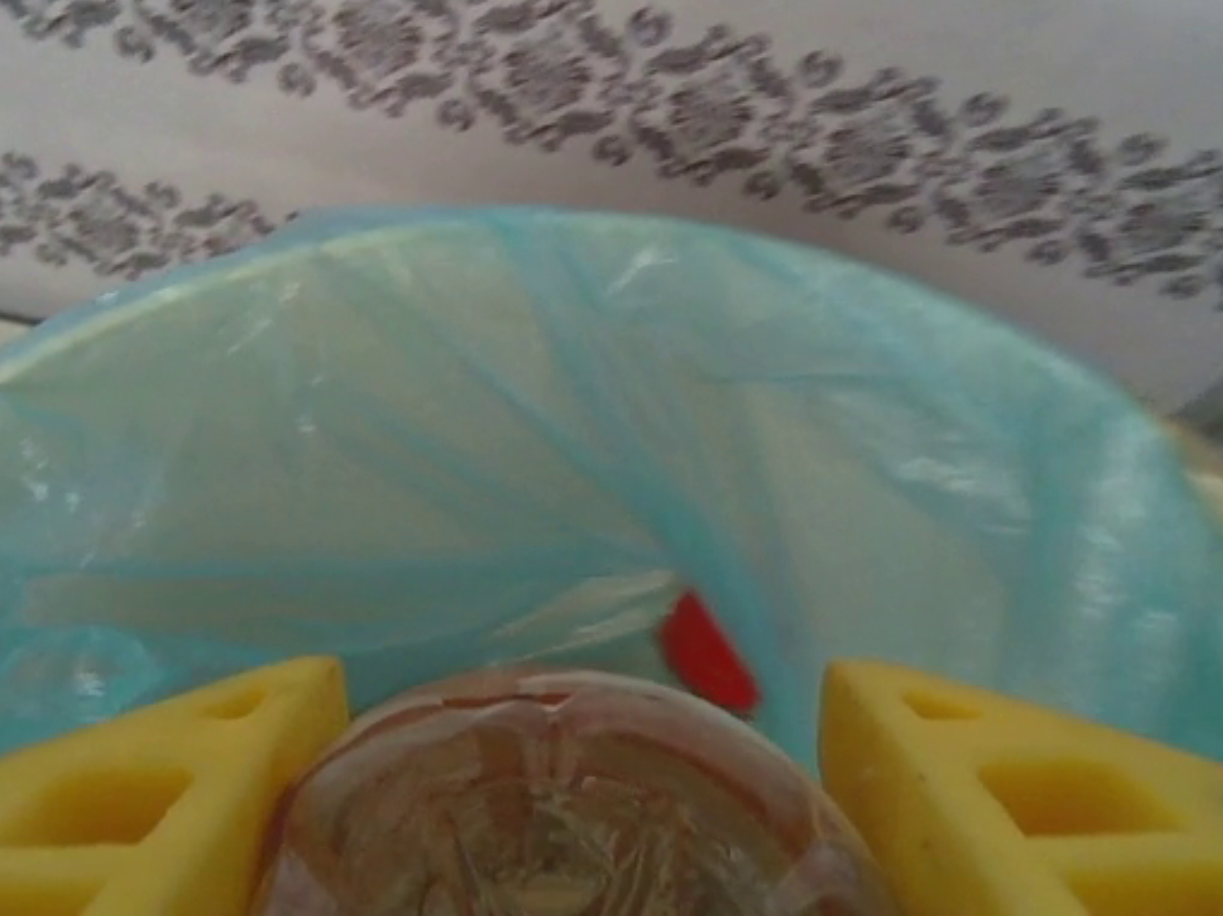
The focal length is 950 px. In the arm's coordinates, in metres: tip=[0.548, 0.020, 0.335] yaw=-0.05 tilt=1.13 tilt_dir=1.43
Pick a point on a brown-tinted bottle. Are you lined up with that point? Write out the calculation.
Brown-tinted bottle: at (563, 821)
Where the gripper would land, going straight down: (583, 706)
Gap right in the picture ≈ -0.004 m
Gap up in the picture ≈ -0.012 m
Picture right, in the arm's axes = (cos(yaw), sin(yaw)) = (cos(-0.05), sin(-0.05)) = (0.999, -0.050)
Picture up, in the arm's axes = (-sin(yaw), cos(yaw)) = (0.050, 0.999)
Move = gap right × picture right + gap up × picture up = -0.004 × (0.999, -0.050) + (-0.012) × (0.050, 0.999) = (-0.005, -0.012) m
Target = tip + move = (0.548, 0.020) + (-0.005, -0.012) = (0.543, 0.008) m
Length of the move = √((-0.005)² + (-0.012)²) = 0.013 m
Lined up (within 0.02 m)? 0.013 < 0.02, so yes
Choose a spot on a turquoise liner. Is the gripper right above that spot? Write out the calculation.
Turquoise liner: at (532, 436)
Where the gripper would land, going straight down: (583, 706)
Gap right in the picture ≈ 0.001 m
Gap up in the picture ≈ 0.067 m
Picture right, in the arm's axes = (cos(yaw), sin(yaw)) = (cos(-0.05), sin(-0.05)) = (0.999, -0.050)
Picture up, in the arm's axes = (-sin(yaw), cos(yaw)) = (0.050, 0.999)
Move = gap right × picture right + gap up × picture up = 0.001 × (0.999, -0.050) + 0.067 × (0.050, 0.999) = (0.004, 0.067) m
Target = tip + move = (0.548, 0.020) + (0.004, 0.067) = (0.552, 0.087) m
Length of the move = √(0.004² + 0.067²) = 0.067 m
Lined up (within 0.02 m)? 0.067 ≥ 0.02, so no
